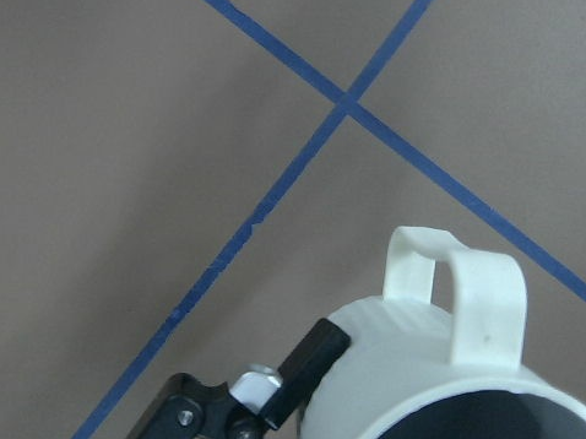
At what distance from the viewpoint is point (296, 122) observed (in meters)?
0.379

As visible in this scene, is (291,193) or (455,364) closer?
(455,364)

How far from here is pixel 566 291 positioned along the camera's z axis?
393 millimetres

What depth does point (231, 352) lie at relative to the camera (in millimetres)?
394

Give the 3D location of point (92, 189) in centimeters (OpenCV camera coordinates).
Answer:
(-13.5, -2.0, 38.1)

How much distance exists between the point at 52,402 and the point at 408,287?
11.31 inches

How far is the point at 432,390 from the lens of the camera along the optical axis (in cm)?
16.4

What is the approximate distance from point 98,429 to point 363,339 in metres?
0.270

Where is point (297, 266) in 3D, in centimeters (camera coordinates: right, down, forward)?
(0.3, 3.2, 38.9)

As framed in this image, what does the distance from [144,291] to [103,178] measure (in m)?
0.081

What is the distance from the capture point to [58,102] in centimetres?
37.5

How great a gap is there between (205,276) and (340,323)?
0.177 metres

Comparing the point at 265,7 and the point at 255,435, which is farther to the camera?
the point at 265,7

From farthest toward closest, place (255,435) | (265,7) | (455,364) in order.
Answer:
(265,7) → (255,435) → (455,364)

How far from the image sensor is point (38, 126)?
0.376 m

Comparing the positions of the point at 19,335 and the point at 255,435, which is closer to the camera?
the point at 255,435

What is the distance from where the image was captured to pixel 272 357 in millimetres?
395

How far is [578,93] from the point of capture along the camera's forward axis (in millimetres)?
379

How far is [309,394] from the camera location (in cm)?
21.0

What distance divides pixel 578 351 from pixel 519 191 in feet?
0.386

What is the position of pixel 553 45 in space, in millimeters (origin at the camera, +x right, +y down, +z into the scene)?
(170, -114, 376)

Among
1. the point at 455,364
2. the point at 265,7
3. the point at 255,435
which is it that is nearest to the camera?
the point at 455,364

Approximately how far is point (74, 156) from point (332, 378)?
257 mm
